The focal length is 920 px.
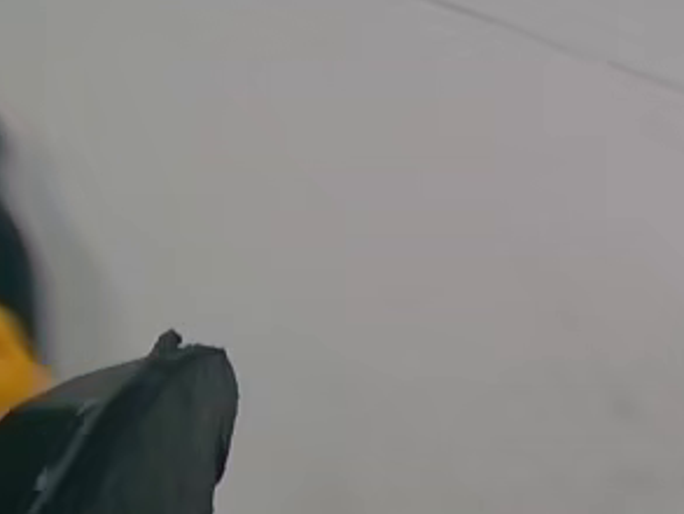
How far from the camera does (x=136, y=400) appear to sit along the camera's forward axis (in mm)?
77

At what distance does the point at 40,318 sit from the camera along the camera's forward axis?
194 millimetres

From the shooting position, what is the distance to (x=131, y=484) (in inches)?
2.88

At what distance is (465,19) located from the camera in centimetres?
32.3

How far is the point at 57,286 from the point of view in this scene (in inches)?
8.13

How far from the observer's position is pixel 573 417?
0.628ft

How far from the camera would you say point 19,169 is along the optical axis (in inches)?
9.16

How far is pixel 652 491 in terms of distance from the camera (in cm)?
17.6

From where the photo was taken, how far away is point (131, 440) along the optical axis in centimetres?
7.4

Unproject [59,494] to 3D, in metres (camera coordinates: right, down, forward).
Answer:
(-0.019, 0.016, 0.064)
